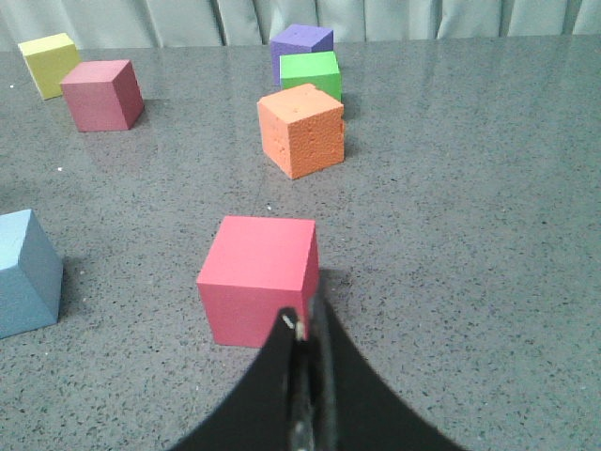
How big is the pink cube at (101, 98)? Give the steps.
Physical span ≈ 7.8 cm
Opposite edges: (100, 62), (103, 130)
Apparent span = √((103 − 100)² + (130 − 62)²) = 68 px
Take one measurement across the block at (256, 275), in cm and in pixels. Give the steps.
Physical span ≈ 8.2 cm
Opposite edges: (254, 346), (259, 217)
Apparent span = √((259 − 254)² + (346 − 217)²) = 129 px
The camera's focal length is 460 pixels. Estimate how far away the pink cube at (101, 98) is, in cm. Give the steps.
Depth = focal length × physical span ÷ apparent span = 460 × 7.8 ÷ 68 = 52.8 cm
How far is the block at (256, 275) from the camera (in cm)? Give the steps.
Depth = focal length × physical span ÷ apparent span = 460 × 8.2 ÷ 129 = 29.2 cm
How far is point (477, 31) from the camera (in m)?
0.684
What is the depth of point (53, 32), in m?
0.769
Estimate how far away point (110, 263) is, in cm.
37.0
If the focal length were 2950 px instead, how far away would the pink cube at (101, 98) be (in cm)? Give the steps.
Depth = focal length × physical span ÷ apparent span = 2950 × 7.8 ÷ 68 = 338.4 cm
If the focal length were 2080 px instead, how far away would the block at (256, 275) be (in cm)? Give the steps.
Depth = focal length × physical span ÷ apparent span = 2080 × 8.2 ÷ 129 = 132.2 cm
